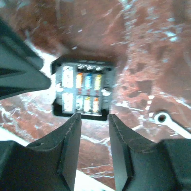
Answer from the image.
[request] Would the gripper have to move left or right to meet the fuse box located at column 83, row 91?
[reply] Left, that's it.
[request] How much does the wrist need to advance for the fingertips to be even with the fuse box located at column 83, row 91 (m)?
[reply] 0.067 m more.
